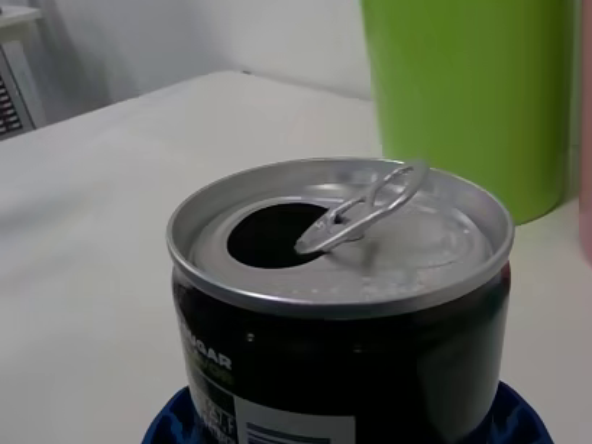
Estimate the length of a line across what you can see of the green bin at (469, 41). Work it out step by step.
Actual size: about 14.3 cm
Opposite edges: (372, 80), (571, 52)
Size in pixels = sqrt((571 - 372)^2 + (80 - 52)^2) = 201 px
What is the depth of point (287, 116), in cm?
73.5
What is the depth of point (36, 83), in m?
2.465
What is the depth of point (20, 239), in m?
0.531
